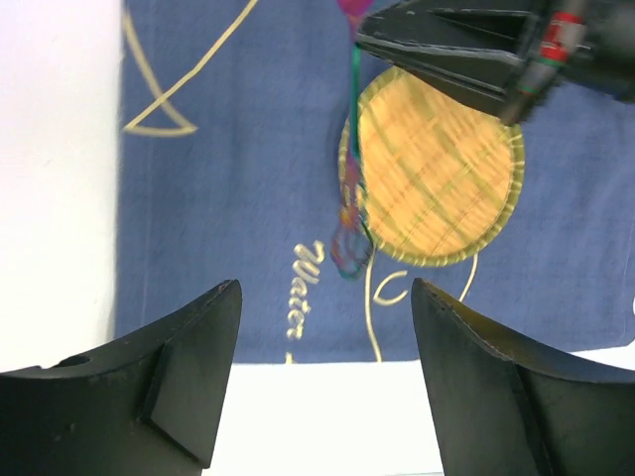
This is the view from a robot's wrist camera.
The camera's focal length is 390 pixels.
The cloth @ (234, 187): still ahead of the fingertips after they advance 0.1 m in the direction they face? (Y/N)
Answer:
Y.
Lateral shift needed to align the end effector with the cloth @ (234, 187), in meters?
Answer:
Left 0.073 m.
